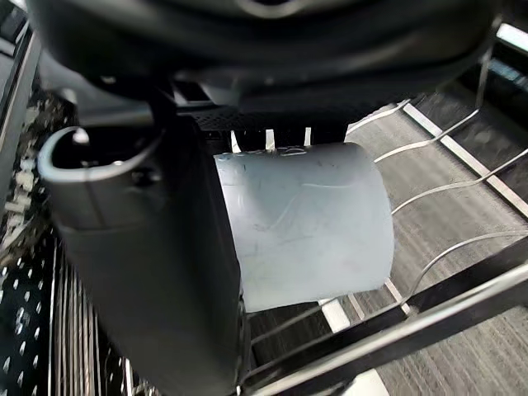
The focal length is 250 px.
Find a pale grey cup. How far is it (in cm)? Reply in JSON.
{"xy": [306, 223], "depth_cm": 8.7}
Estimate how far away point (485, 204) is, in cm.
50.9
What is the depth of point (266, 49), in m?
0.047
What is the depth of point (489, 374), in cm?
43.4
